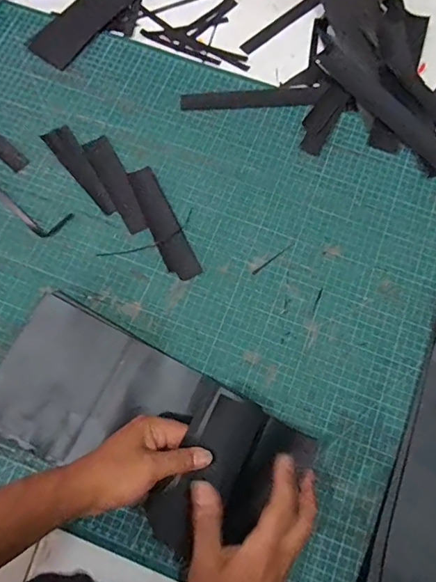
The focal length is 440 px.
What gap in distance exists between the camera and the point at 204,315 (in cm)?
53.2

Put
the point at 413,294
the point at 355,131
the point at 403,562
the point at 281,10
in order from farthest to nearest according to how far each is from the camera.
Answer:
1. the point at 281,10
2. the point at 355,131
3. the point at 413,294
4. the point at 403,562

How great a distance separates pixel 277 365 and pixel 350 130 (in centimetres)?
33.4

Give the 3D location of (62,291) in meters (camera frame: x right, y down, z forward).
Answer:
(-0.187, 0.000, 0.538)

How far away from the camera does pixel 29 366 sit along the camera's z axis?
1.689 feet

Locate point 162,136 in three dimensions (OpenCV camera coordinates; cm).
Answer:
(-7.5, -21.0, 59.8)

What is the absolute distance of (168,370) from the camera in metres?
0.513

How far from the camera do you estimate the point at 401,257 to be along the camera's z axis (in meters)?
0.547

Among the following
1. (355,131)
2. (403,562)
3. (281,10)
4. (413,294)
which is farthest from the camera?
(281,10)

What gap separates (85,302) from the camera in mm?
536

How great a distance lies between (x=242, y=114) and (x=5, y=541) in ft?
1.790

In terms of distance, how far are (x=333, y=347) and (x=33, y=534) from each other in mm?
349

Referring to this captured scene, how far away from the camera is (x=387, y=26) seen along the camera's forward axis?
0.631m

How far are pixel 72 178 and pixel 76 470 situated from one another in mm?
362

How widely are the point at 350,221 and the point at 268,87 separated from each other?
0.754 feet

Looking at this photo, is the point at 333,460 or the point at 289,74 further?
the point at 289,74

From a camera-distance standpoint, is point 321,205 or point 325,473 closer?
point 325,473

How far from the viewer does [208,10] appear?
0.662m

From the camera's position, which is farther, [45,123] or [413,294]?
[45,123]

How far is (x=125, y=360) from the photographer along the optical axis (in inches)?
20.13

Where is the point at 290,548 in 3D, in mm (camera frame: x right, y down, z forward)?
(63, 221, 390)

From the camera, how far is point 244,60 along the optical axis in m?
0.632

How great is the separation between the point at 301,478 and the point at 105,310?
0.285 meters
